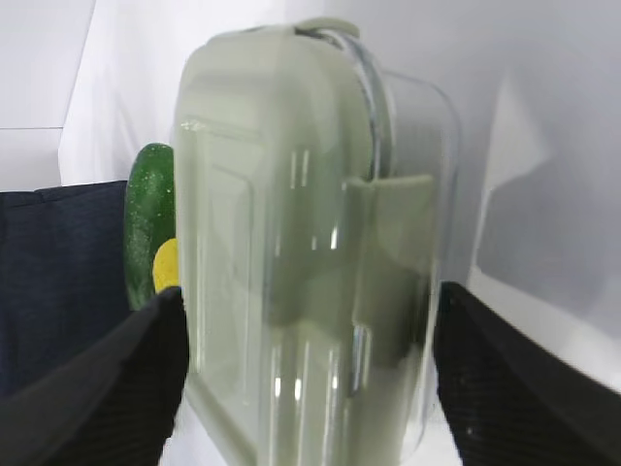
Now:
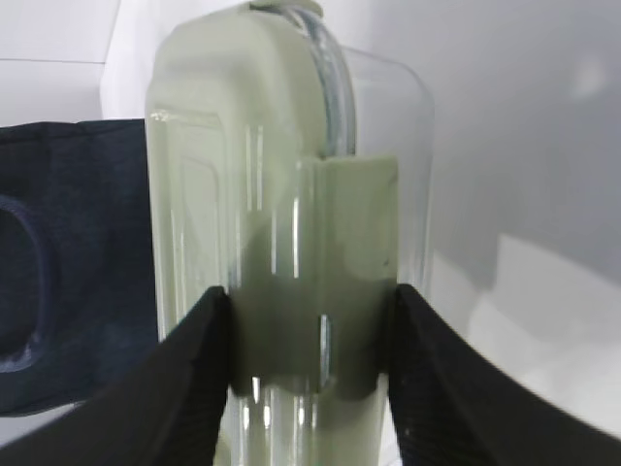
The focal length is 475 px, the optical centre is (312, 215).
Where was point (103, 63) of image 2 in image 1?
[61, 127]
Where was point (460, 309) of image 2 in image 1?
hidden
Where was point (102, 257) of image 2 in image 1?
[59, 323]
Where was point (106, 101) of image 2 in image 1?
[64, 163]
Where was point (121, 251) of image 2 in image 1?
[79, 316]
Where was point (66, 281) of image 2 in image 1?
[23, 349]
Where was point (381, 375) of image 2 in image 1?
on the gripper
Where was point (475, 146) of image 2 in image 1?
hidden
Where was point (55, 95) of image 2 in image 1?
[12, 160]
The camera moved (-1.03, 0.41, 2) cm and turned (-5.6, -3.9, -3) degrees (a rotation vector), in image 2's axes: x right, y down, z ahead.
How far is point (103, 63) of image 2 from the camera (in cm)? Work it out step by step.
Match in image 1: (61, 127)
Lens distortion: small
Without the rotation = (61, 127) rotated by (5.6, 3.9, 3) degrees = (102, 69)
Shift in y = 69 - 63 = 6 px, too small to triangulate
Depth ~ 79.1 cm
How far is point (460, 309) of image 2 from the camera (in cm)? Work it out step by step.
Match in image 1: hidden, so can't triangulate
Depth ~ 15.6 cm
